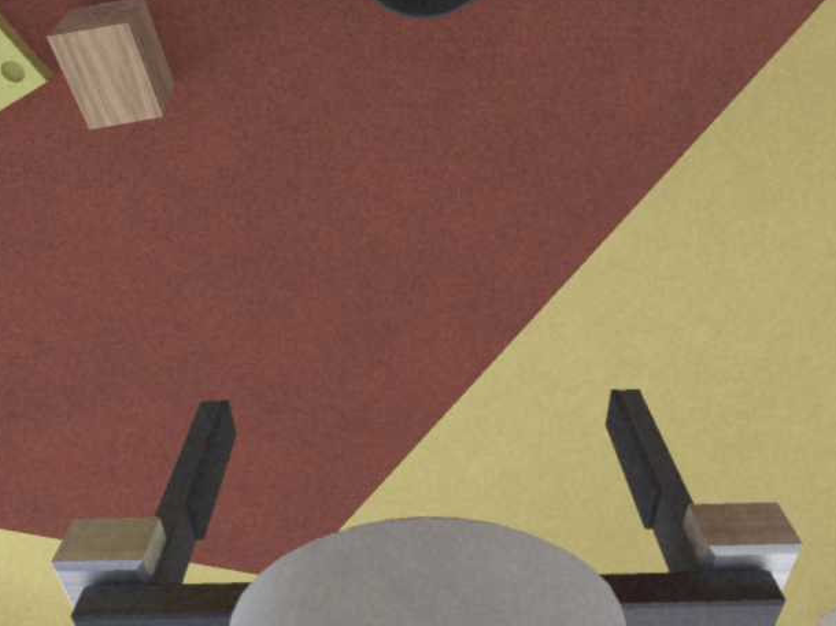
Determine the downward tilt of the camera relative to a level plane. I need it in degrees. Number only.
49

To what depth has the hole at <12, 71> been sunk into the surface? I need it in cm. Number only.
0.7

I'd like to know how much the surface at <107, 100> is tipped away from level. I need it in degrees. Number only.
0

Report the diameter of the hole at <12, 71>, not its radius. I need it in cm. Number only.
1.3

